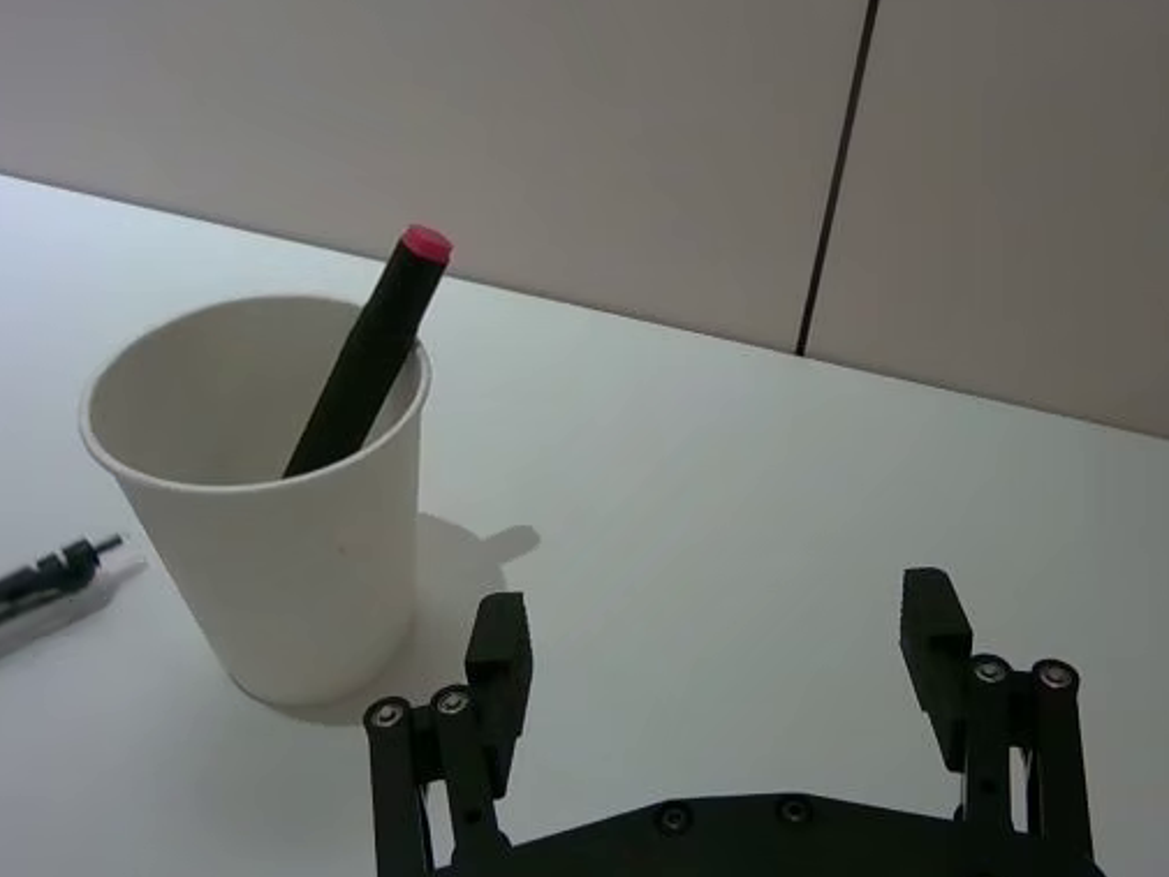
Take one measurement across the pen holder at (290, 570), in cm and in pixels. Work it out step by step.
Actual size: about 12.9 cm
Edge pixels: (200, 311), (402, 635)
Size in the image = sqrt((402 - 200)^2 + (635 - 311)^2) = 382 px
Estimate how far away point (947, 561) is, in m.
0.394
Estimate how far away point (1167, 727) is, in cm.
33.9
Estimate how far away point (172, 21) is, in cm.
46.6
